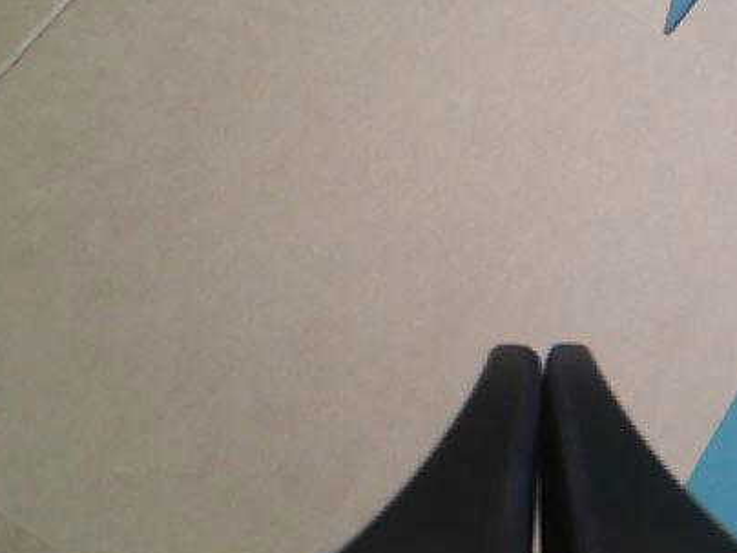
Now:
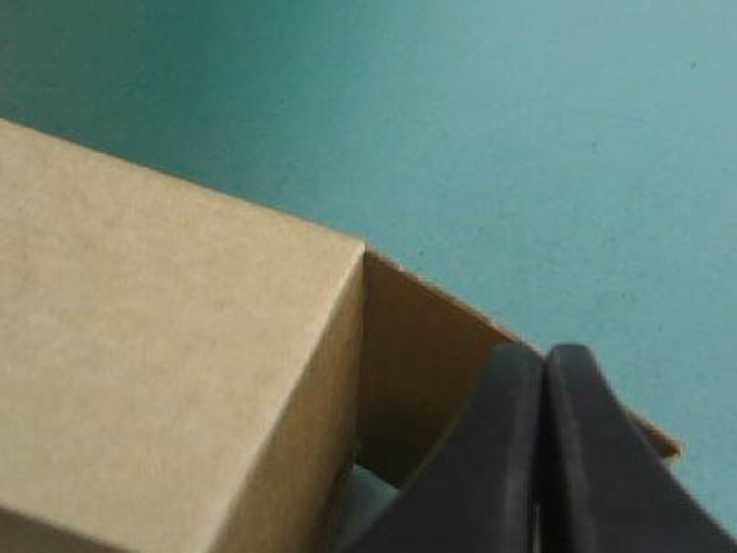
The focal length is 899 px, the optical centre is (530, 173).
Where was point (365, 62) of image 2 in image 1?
out of view
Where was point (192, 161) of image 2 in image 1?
out of view
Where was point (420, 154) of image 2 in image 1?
out of view
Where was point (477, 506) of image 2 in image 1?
on the gripper
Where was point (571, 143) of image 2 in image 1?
out of view
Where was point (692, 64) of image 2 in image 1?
out of view
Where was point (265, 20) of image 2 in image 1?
out of view
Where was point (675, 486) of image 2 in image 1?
on the gripper
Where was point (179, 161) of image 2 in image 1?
out of view
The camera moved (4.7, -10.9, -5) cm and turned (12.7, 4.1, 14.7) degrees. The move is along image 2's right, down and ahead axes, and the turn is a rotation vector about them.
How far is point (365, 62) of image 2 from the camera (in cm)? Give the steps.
Same point in image 1: out of view, so can't triangulate
Estimated depth: about 50.7 cm
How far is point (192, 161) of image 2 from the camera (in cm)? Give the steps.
Same point in image 1: out of view, so can't triangulate
Estimated depth: about 46.1 cm
